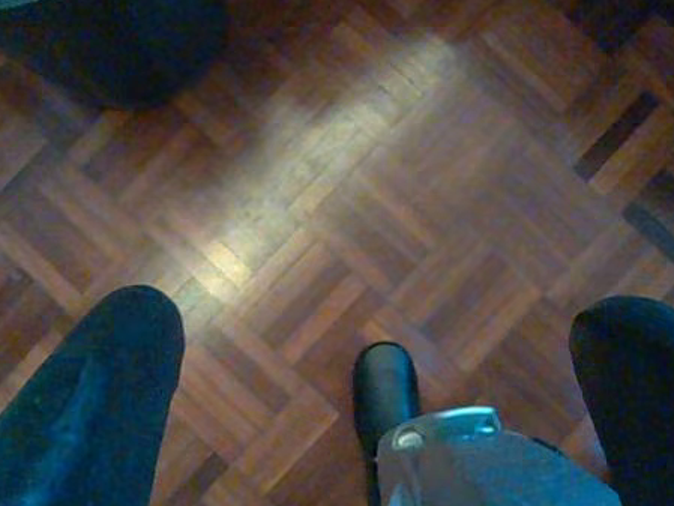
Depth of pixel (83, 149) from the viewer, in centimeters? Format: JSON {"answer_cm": 67.2}
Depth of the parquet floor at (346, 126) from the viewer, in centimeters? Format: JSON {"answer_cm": 67.1}
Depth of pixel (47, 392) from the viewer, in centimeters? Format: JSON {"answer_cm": 6.5}
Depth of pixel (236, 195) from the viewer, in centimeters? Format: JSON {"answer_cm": 66.5}
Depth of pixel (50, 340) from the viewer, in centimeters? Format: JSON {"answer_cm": 65.1}
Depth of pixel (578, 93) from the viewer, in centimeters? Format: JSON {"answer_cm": 67.0}
